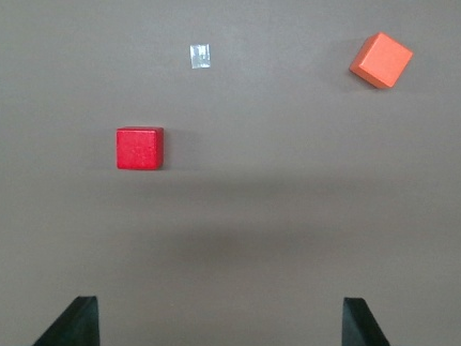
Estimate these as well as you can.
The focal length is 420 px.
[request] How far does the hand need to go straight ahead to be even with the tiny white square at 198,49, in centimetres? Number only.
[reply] 39.0
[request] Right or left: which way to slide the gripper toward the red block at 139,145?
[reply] left
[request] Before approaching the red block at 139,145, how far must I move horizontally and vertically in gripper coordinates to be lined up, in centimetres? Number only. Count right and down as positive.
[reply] -12.1, -3.9
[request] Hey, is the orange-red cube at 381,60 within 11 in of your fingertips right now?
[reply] nope
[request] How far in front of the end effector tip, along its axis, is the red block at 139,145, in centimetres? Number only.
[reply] 34.0
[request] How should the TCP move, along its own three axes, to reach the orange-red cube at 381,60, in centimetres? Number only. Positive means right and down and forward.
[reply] 17.0, -14.0, 34.9
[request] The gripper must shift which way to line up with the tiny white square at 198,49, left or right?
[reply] left
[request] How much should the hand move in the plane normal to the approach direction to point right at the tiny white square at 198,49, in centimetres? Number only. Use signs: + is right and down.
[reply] -5.5, -15.9
